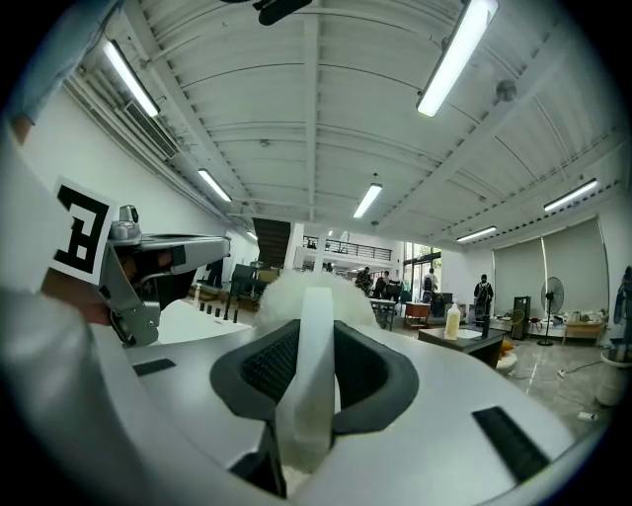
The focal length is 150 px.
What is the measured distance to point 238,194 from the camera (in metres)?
3.396

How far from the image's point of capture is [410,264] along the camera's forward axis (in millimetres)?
5634

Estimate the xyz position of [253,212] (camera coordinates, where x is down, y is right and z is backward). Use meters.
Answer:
(-1.016, -1.921, -4.264)

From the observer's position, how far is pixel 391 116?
4.082ft

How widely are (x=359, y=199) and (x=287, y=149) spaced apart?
5.938ft

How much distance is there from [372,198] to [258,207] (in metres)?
3.278

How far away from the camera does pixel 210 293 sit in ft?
11.892

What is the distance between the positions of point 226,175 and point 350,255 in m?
4.785

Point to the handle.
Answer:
(313, 366)

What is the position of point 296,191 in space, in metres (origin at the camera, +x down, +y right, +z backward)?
(-1.241, -0.452, -3.222)

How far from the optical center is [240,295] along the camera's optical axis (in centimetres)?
361.6

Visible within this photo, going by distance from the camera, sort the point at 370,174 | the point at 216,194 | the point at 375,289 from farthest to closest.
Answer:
the point at 375,289 → the point at 216,194 → the point at 370,174

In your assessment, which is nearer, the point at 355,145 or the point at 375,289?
the point at 355,145

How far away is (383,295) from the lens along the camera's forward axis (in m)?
4.482

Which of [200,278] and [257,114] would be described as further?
[200,278]

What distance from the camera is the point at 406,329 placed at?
3.456 m

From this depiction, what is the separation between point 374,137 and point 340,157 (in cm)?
61.1

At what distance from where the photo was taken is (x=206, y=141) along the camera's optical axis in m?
1.749
